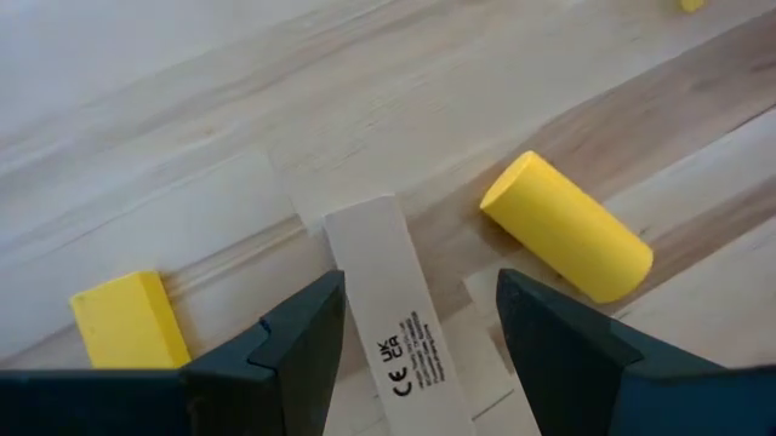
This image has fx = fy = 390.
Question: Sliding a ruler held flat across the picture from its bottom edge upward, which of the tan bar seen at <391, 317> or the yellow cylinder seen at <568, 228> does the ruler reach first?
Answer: the tan bar

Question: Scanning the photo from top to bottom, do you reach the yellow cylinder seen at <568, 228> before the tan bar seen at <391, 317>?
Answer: yes

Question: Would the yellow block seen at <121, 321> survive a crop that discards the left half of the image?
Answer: no

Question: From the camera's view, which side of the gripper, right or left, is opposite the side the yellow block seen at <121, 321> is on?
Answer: right

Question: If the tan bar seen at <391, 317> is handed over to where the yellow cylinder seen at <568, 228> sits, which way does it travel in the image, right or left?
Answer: right

